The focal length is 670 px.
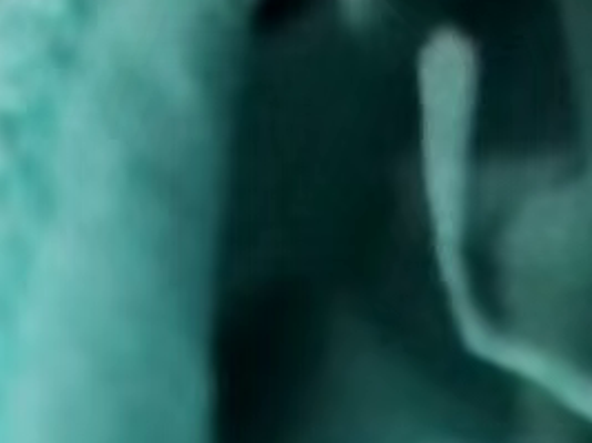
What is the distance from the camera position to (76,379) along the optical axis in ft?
0.135

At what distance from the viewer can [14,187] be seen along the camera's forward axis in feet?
0.151

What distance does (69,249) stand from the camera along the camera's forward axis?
0.045 metres

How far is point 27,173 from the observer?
4.6cm
